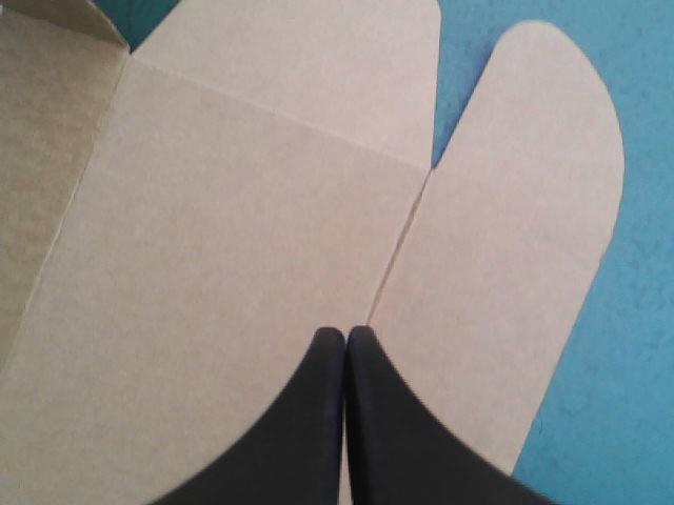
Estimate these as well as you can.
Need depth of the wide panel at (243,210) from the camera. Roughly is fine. 30 centimetres
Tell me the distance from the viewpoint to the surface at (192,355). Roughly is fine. 30 centimetres
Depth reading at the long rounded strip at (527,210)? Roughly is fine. 29 centimetres
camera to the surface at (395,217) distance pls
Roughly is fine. 29 centimetres
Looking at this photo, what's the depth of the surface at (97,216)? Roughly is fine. 31 centimetres
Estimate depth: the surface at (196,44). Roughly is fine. 31 centimetres
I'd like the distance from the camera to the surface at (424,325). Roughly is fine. 29 centimetres
